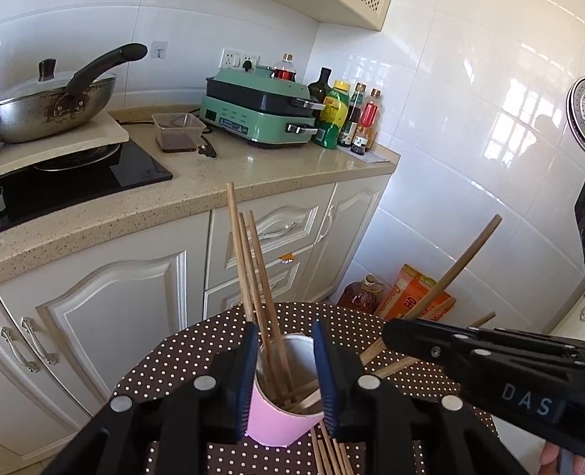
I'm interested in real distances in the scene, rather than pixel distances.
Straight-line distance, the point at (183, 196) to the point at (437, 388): 505 millimeters.
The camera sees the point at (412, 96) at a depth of 876 millimeters.
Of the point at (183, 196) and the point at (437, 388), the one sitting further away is the point at (183, 196).
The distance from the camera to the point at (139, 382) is 240 millimeters.
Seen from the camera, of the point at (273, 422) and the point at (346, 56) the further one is the point at (346, 56).
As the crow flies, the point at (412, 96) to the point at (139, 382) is 1123 millimeters.
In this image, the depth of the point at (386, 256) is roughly 1136 millimeters.
